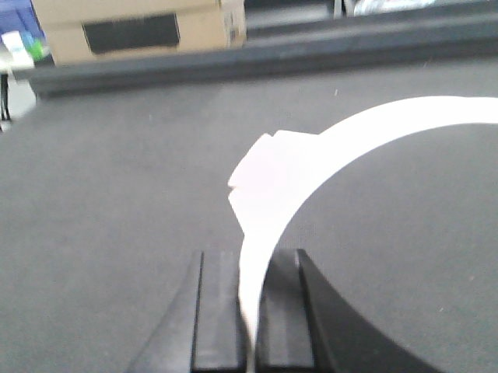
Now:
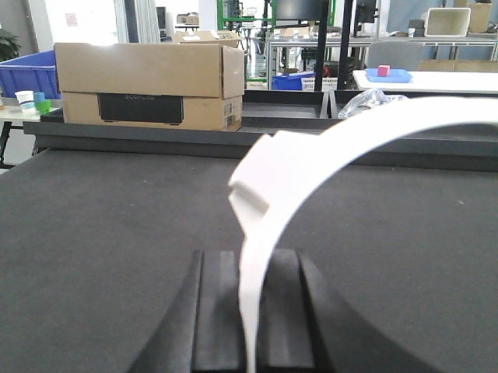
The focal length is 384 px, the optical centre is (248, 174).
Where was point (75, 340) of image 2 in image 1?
[102, 299]
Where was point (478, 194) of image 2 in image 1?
out of view
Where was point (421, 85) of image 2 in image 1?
out of view
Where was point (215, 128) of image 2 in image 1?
[217, 45]
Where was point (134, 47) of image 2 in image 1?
out of view
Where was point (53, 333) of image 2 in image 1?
[79, 294]
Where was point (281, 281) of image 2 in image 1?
on the gripper
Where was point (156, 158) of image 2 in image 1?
[159, 89]
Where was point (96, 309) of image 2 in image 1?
[120, 264]
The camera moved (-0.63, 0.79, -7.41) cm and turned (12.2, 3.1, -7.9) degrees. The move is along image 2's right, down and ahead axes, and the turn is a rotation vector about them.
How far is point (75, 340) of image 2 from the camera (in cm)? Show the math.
Same point in image 1: (102, 299)
Lens distortion: small
With the camera's turn undone = (102, 299) rotated by (-12.2, -3.1, 7.9) degrees = (38, 376)
Disparity in x = 38 − 75 = -37 px
Pixels from centre = 38 − 248 = -210 px
Depth = (focal length × move right − pixels from centre × move ahead) / disparity = (384 × (-0.63) − (-210) × (-7.41)) / (-37) = (-241.92 − 1556.1) / (-37) = -1798.02 / (-37) = 48.6 cm
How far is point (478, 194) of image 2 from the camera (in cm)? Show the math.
Same point in image 1: out of view, so can't triangulate
Depth by eye ≈ 82.3 cm
